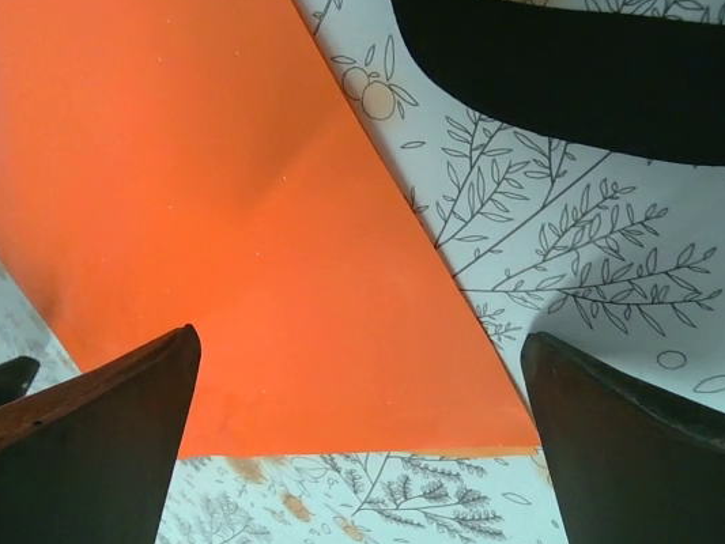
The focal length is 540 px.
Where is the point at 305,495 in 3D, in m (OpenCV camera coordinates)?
(-0.030, 0.116, 0.277)

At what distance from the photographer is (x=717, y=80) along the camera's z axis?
0.095 meters

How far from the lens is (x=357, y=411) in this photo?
0.212m

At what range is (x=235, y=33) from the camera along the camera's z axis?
0.488ft

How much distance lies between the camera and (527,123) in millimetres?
117

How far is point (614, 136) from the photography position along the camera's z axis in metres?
0.109

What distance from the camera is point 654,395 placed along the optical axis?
95 mm

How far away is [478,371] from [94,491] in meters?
0.110

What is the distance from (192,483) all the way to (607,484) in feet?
1.074

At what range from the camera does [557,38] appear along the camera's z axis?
0.345ft

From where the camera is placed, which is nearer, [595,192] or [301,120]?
[595,192]

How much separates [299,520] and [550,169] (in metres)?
0.253

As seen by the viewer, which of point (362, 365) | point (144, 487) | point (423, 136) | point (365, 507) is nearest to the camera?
point (144, 487)

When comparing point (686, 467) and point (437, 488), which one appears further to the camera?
point (437, 488)

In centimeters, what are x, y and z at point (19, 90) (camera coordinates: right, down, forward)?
(-14.5, -7.7, 22.4)

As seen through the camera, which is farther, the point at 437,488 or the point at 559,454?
the point at 437,488

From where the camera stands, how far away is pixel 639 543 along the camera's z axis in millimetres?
87

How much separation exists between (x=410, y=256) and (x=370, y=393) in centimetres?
6.9

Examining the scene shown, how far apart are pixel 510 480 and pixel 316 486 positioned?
115 mm

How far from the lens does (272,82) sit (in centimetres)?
15.1

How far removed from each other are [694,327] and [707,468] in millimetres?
62

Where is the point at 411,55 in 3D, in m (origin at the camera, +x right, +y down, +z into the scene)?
(0.012, -0.051, 0.125)

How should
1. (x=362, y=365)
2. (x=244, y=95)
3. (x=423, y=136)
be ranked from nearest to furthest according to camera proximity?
1. (x=423, y=136)
2. (x=244, y=95)
3. (x=362, y=365)
